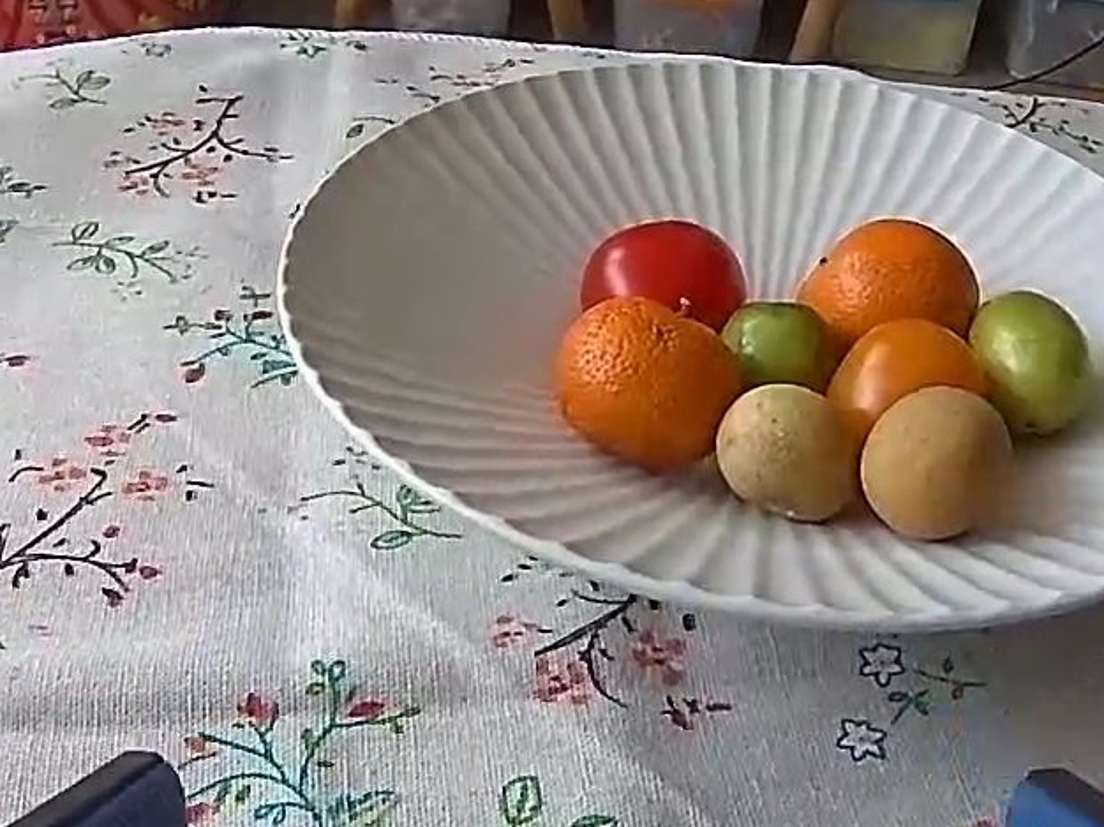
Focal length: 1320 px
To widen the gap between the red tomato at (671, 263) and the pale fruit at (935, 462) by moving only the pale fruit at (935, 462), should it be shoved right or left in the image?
right
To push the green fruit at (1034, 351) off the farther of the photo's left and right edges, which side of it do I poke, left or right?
right
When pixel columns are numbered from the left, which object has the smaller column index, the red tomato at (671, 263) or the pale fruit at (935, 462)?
the red tomato
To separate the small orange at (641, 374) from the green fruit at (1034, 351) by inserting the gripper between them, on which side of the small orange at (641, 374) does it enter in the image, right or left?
right
